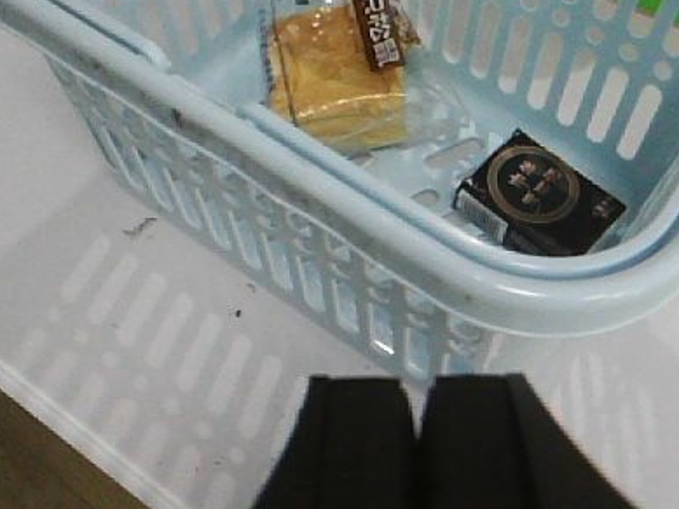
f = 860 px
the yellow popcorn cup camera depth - Yellow popcorn cup not visible
depth to the bread - 444 mm
